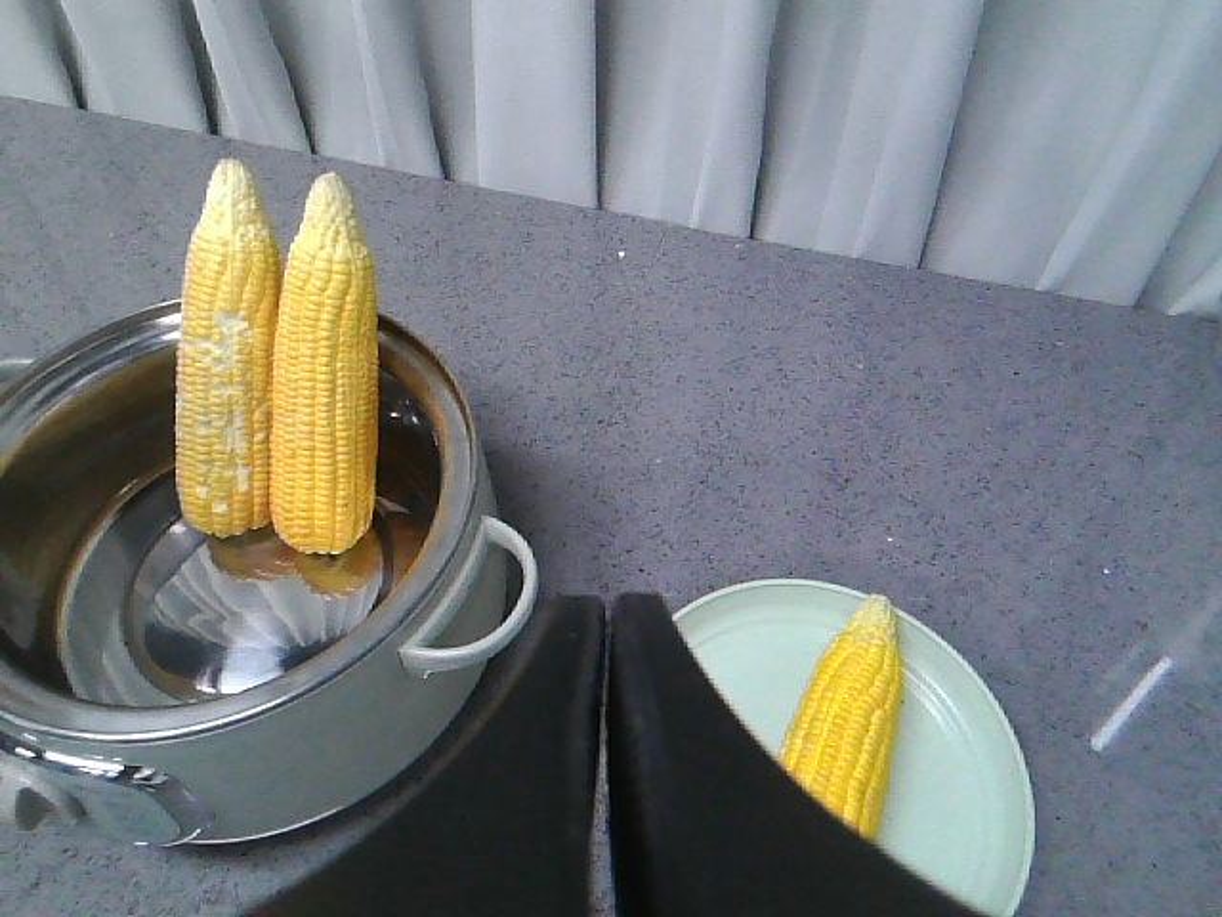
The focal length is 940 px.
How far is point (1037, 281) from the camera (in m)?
0.688
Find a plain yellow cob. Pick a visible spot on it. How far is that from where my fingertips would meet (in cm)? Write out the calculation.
Where the fingertips would meet: pixel (608, 664), depth: about 12.0 cm
Plain yellow cob: pixel (842, 730), depth: about 42.1 cm
Ahead = object depth - fingertip depth = 42.1 - 12.0 = 30.1 cm
Right of the fingertips: about 10.5 cm
Down from the fingertips: about 10.4 cm
Distance = sqrt(ahead^2 + right^2 + down^2) = sqrt(30.1^2 + 10.5^2 + 10.4^2) = 33.5 cm
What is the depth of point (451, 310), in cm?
67.0
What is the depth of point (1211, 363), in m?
0.636
